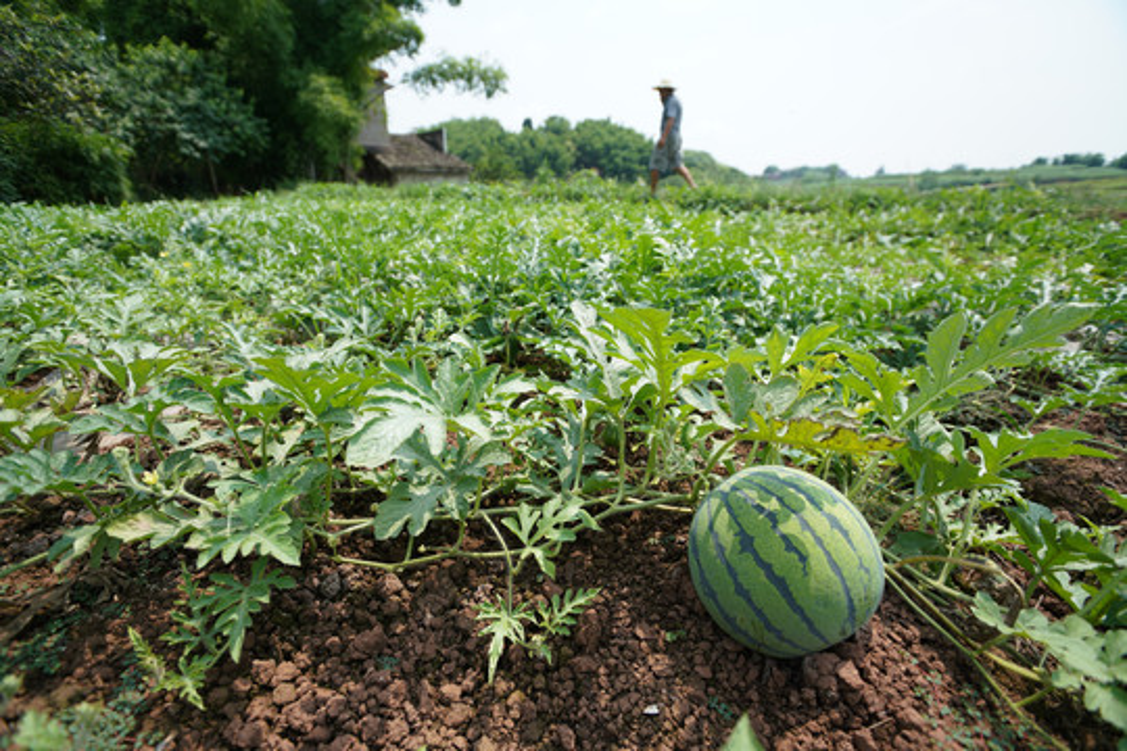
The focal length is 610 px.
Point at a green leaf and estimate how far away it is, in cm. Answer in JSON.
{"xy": [984, 353], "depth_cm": 66.8}
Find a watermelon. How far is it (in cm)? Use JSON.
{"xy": [783, 562], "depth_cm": 63.3}
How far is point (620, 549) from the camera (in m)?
0.717
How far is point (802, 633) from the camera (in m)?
0.631
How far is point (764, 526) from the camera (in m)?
0.641
